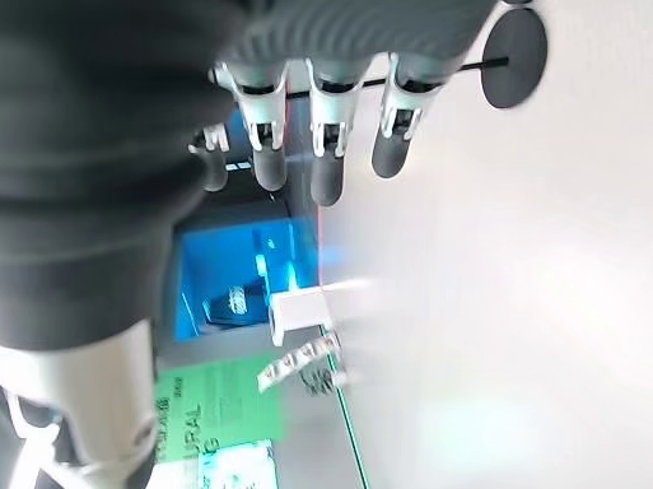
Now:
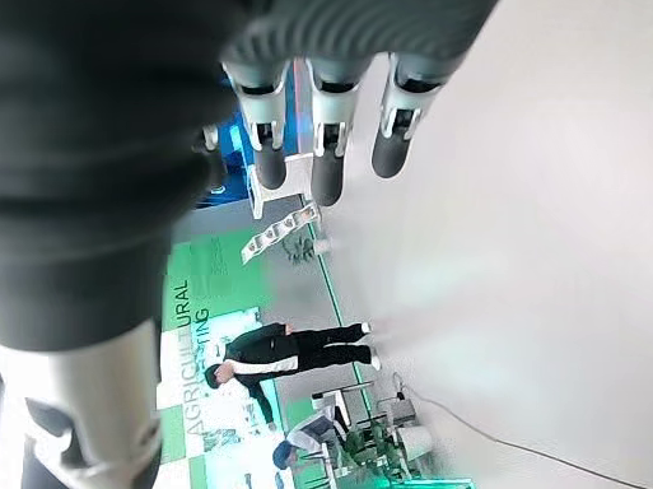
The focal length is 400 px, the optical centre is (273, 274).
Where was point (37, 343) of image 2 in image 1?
on the gripper
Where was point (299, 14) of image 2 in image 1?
on the gripper
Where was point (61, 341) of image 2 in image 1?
on the gripper
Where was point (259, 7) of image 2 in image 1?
on the gripper
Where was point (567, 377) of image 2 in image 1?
out of view
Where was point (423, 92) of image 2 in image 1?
on the gripper
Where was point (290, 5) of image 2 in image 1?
on the gripper
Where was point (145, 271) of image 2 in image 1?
on the gripper
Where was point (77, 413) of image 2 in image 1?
on the gripper
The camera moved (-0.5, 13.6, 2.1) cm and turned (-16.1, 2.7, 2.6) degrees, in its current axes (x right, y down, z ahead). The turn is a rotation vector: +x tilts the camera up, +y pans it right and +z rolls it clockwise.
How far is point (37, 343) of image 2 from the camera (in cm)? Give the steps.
In image 1: it moves with the camera, so can't triangulate
Depth by eye: about 6.2 cm
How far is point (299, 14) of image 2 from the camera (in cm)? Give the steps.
In image 1: it moves with the camera, so can't triangulate
Depth by eye: about 7.0 cm
